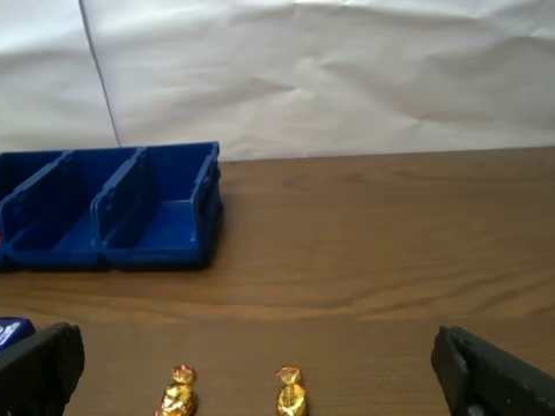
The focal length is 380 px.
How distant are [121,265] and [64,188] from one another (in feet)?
0.492

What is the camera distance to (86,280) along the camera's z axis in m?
0.379

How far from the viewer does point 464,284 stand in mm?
352

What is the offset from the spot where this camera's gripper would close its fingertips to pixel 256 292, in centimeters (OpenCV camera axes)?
(-1.7, 4.8, 25.6)

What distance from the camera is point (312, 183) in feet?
1.785

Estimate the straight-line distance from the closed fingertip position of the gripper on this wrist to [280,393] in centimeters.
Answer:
17.7

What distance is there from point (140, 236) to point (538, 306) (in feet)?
1.308

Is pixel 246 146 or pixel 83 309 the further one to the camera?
pixel 246 146

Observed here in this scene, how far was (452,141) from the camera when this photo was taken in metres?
0.602

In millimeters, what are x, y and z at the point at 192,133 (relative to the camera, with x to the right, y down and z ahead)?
(-135, -118, 595)

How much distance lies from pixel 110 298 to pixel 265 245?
0.166 meters

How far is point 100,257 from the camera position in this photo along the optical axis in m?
0.366

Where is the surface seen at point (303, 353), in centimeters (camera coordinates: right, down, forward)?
(2.0, 11.3, 29.4)

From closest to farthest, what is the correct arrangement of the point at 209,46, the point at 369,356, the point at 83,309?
the point at 369,356 → the point at 83,309 → the point at 209,46

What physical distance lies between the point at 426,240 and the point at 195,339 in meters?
0.261

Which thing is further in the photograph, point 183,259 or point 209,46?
point 209,46

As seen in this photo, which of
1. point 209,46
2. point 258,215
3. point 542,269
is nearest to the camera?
point 542,269

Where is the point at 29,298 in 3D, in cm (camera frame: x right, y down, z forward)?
(-24.3, 8.9, 35.8)

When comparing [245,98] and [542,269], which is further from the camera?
[245,98]

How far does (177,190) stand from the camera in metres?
0.501

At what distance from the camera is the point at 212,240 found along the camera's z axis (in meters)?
0.409

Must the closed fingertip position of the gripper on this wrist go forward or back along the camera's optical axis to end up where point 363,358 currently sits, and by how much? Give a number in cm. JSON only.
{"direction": "forward", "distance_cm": 18.9}

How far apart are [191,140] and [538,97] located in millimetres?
522

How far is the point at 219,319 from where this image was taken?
32.7cm

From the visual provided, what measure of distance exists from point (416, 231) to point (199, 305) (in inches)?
9.84

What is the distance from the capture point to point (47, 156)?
18.96 inches

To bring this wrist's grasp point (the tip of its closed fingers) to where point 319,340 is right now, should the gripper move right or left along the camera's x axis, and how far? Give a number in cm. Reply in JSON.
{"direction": "right", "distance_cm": 3.7}
